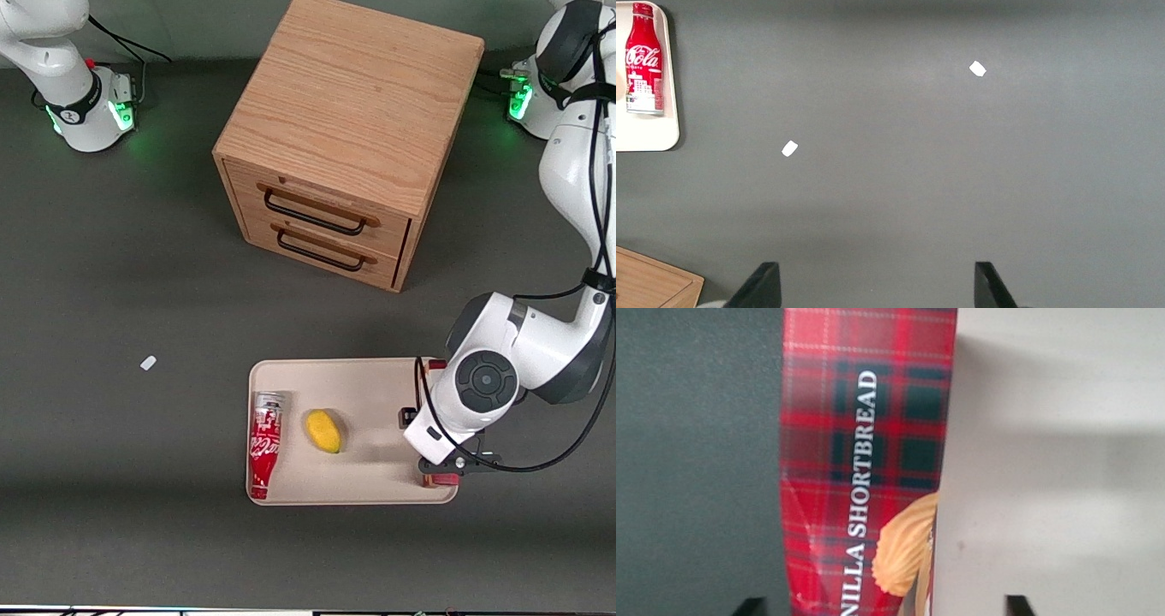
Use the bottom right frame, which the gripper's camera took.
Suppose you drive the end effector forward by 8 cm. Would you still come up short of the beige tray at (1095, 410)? no
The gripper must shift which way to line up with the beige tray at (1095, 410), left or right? right
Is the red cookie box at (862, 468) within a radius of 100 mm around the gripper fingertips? yes
